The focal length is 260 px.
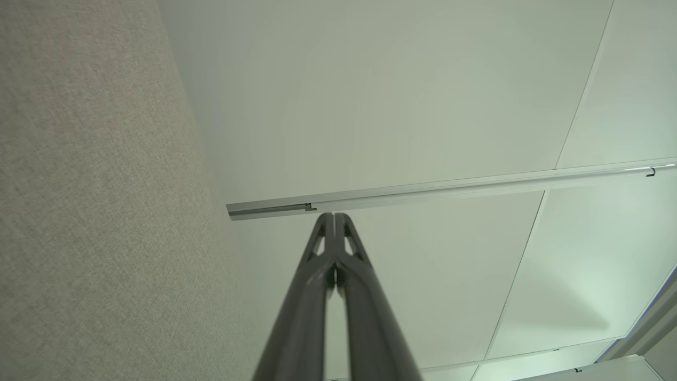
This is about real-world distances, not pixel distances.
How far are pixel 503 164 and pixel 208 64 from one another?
824 mm

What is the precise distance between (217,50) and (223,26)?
4.9 centimetres

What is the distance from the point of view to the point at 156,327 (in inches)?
8.47

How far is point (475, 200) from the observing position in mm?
827

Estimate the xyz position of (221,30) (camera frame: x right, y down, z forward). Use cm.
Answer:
(-24.6, -33.7, 55.1)

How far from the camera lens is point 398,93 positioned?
652 mm

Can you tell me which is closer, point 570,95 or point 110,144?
point 110,144

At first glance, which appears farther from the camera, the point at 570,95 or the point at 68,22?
the point at 570,95

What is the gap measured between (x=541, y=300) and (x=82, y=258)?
4.892ft

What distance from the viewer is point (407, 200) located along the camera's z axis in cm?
79.9

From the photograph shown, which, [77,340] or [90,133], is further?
[90,133]

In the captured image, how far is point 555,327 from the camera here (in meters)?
1.15

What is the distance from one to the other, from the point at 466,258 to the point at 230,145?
0.86 metres

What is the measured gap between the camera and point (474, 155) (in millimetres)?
749

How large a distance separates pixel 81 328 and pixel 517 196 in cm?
100.3

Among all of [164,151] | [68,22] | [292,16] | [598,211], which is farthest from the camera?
[598,211]

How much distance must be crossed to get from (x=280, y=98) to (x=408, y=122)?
1.079 ft

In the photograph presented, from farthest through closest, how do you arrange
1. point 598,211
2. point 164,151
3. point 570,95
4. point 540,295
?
point 540,295 → point 598,211 → point 570,95 → point 164,151

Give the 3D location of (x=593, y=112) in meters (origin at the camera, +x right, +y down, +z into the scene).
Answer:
(0.723, -0.221, 0.713)

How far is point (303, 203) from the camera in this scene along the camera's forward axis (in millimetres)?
772

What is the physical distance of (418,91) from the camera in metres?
0.65

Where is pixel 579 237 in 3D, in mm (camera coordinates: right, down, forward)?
(915, 179, 949)

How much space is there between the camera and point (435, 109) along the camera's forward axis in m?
0.68
